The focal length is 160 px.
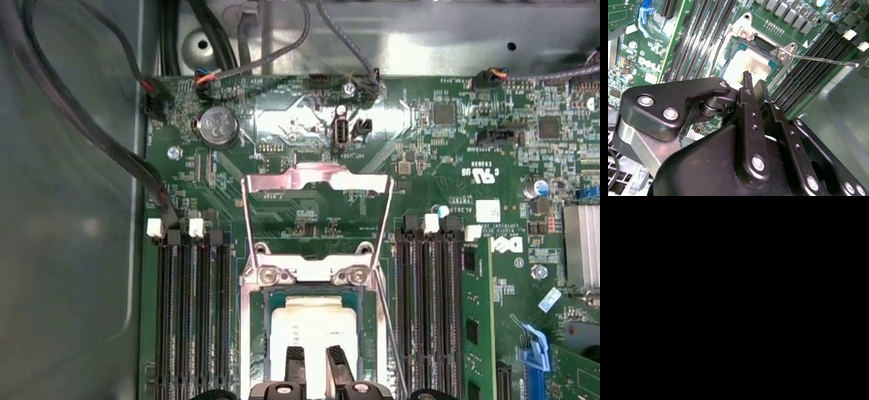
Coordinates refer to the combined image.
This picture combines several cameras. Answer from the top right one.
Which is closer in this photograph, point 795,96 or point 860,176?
point 860,176

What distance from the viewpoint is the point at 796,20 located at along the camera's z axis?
0.15 meters

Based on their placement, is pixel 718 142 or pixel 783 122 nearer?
pixel 718 142

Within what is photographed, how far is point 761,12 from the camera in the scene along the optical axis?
0.495 ft

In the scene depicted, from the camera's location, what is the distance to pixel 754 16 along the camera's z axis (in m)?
0.15

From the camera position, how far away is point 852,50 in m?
0.17

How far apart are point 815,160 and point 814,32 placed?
0.402 ft

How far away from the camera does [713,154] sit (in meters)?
0.07

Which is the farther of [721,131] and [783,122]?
[783,122]

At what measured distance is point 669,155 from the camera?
6.2 cm

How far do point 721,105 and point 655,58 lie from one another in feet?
0.38

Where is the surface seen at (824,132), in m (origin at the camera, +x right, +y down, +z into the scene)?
(0.092, 0.038, 0.170)

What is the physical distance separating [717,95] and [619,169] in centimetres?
21.8

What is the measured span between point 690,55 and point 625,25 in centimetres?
6.1

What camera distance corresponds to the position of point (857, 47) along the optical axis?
15.0cm

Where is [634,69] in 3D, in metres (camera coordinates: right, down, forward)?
(-0.123, -0.032, 0.189)

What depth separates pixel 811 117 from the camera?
0.20m

